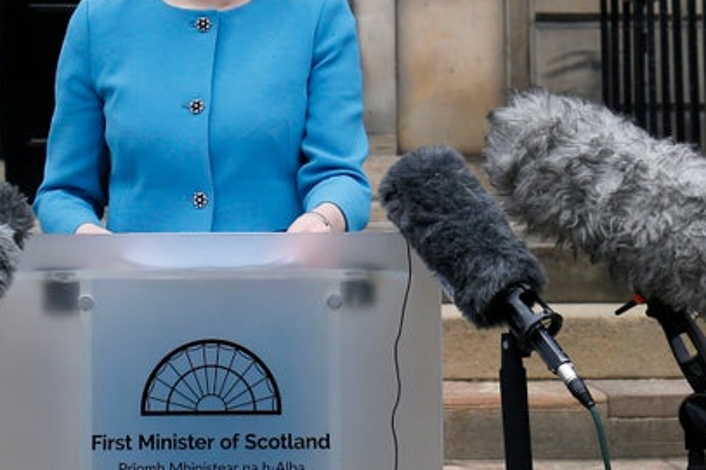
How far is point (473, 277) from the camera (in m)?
1.87
